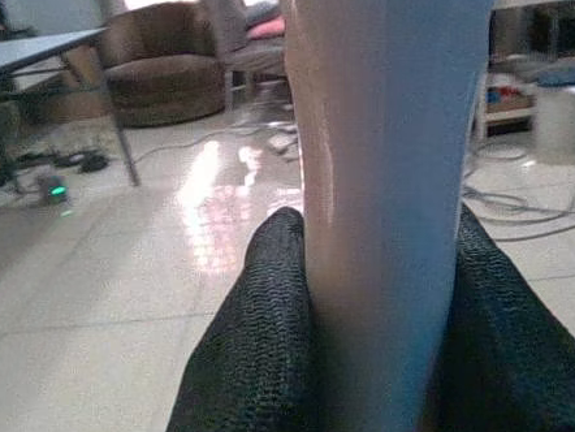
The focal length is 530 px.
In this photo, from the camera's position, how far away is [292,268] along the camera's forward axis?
0.07 metres

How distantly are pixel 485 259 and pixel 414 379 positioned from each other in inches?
0.76

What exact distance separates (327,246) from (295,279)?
1.1cm

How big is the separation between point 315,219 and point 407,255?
0.039 ft

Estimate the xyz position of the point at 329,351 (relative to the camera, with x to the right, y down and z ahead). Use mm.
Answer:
(6, 18, 70)

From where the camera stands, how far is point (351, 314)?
6.7 centimetres

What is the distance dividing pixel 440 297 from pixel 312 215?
19mm

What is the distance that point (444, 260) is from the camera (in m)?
0.07

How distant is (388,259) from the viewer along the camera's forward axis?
0.202ft

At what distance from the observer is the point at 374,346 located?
6.8 centimetres

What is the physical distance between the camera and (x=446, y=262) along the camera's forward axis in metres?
0.07

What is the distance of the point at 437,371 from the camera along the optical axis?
0.07 m

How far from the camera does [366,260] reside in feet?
0.20

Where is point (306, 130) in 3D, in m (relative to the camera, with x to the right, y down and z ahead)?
(0.002, -0.010, 0.062)

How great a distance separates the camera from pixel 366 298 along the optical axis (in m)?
0.07

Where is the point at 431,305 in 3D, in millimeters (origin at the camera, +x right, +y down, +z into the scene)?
(18, 11, 66)
